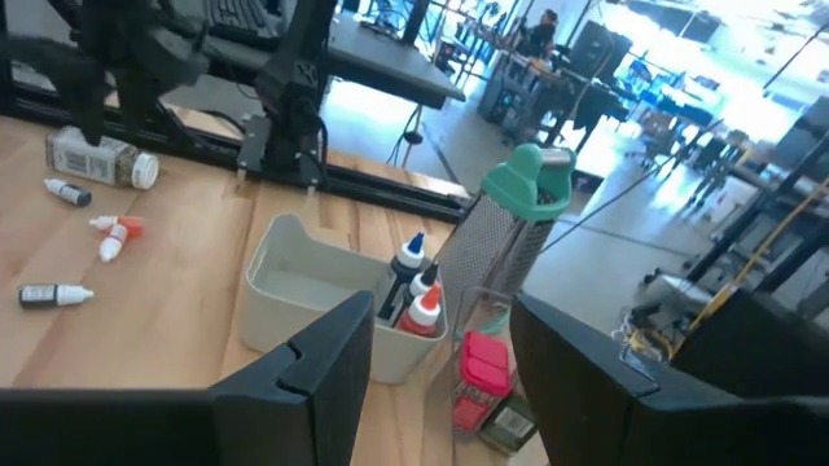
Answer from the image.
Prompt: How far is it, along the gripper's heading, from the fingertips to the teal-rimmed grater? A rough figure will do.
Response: 14 inches

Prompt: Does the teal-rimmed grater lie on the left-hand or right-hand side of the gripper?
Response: right

